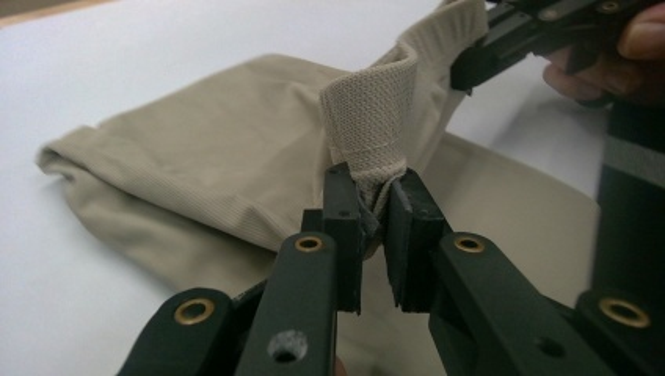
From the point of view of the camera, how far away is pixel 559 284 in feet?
0.482

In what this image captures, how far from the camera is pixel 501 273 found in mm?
63

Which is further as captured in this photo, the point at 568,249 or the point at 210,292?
the point at 568,249

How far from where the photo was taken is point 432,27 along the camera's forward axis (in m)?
0.136

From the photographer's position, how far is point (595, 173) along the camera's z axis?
0.202 m

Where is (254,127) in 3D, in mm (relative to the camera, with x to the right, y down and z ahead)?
(-48, -38, 212)

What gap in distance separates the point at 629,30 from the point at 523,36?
59mm

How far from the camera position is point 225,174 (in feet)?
0.595

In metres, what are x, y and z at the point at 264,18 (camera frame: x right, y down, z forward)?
(-0.072, -0.180, 0.359)

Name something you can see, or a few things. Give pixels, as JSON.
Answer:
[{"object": "mesh band", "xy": [369, 118]}]

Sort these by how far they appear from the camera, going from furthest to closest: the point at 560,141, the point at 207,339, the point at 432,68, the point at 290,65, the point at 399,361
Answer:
the point at 290,65 > the point at 560,141 > the point at 432,68 > the point at 399,361 > the point at 207,339

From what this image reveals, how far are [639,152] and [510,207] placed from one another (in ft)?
0.372

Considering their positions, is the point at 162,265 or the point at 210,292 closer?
the point at 210,292

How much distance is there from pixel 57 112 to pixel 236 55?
0.452 ft

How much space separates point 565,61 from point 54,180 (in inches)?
11.76

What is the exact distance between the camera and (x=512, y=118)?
9.43 inches

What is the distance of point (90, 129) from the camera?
0.202m

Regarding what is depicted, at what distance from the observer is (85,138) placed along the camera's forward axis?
0.192 metres
